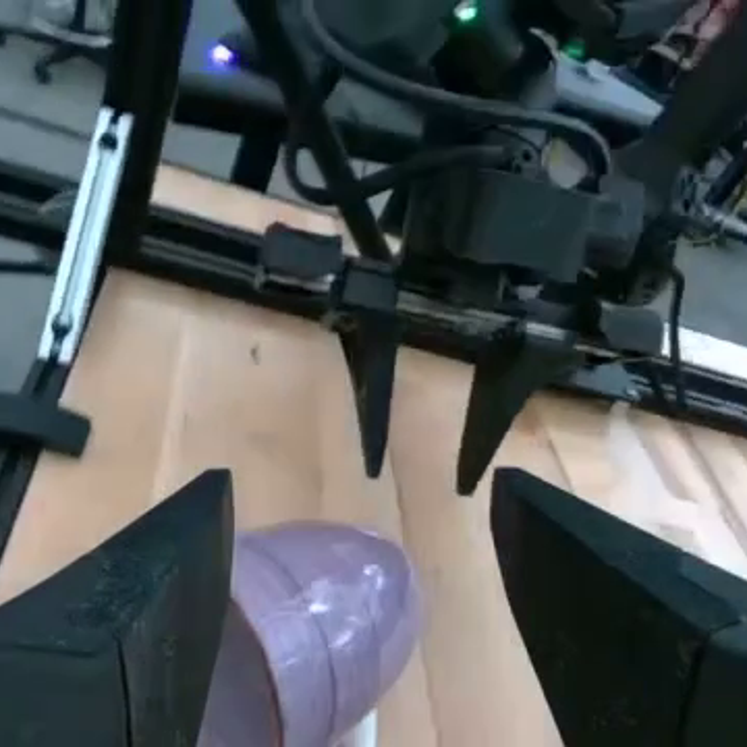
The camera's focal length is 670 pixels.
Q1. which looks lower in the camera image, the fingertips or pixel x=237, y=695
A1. pixel x=237, y=695

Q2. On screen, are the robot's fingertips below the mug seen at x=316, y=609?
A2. no

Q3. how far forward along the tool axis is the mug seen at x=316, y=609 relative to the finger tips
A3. about 85 millimetres

